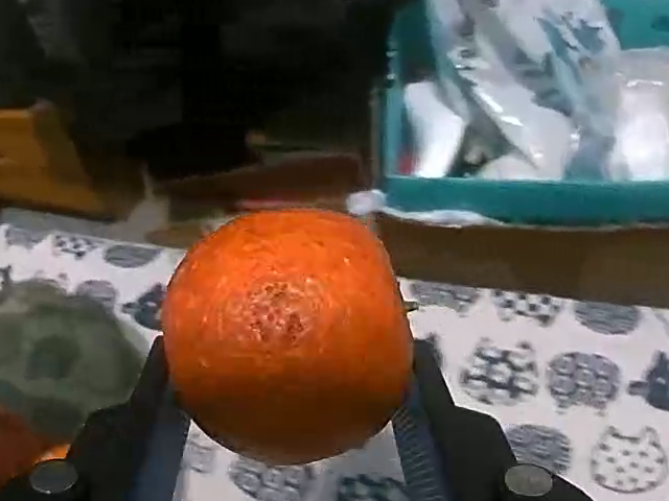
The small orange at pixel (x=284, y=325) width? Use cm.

3.8 cm.

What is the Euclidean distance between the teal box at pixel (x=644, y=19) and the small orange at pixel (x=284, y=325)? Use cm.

66.5 cm.

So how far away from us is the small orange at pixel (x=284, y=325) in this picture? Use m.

0.091 m.

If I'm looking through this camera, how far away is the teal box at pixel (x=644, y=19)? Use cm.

59.5 cm.

